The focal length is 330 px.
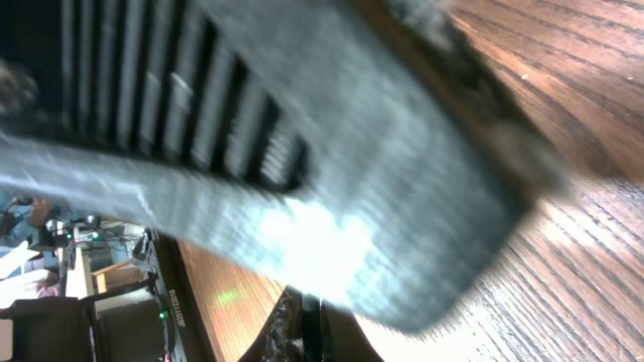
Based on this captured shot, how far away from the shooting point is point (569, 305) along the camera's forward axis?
0.111 metres

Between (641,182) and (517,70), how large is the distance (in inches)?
2.09

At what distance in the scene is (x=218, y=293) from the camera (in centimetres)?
32.9

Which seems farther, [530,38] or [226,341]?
[226,341]

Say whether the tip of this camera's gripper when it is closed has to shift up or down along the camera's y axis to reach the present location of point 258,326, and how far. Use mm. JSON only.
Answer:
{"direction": "down", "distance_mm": 88}

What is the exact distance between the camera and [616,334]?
0.103m

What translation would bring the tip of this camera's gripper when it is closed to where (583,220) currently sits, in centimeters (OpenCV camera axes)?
(8.8, -2.1, 1.3)

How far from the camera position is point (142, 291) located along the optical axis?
38.3 centimetres

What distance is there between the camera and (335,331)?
6.5 cm

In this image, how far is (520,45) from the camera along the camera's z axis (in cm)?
12.0

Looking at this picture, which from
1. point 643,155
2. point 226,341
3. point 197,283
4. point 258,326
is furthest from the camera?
point 197,283

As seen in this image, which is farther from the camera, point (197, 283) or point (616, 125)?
point (197, 283)

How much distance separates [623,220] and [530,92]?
51mm

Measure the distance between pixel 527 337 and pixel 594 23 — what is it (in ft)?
0.366

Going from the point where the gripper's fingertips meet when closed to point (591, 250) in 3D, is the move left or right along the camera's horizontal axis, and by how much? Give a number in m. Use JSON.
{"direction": "right", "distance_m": 0.090}

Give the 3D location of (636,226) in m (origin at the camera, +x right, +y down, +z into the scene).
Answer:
(0.096, 0.014, 0.098)

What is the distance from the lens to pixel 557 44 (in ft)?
0.367

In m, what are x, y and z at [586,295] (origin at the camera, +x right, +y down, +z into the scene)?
(0.089, 0.039, 0.108)

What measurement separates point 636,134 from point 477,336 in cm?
9.3

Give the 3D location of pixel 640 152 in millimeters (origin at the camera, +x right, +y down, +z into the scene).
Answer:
(97, -8, 97)

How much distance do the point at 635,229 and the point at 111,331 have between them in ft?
1.331

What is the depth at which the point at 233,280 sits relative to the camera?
303 millimetres

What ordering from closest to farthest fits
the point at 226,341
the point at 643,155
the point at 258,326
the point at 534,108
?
the point at 643,155 < the point at 534,108 < the point at 258,326 < the point at 226,341

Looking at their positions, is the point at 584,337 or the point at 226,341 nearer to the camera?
the point at 584,337

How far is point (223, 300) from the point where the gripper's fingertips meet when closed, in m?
0.260

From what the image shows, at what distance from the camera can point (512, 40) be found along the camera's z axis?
122 mm
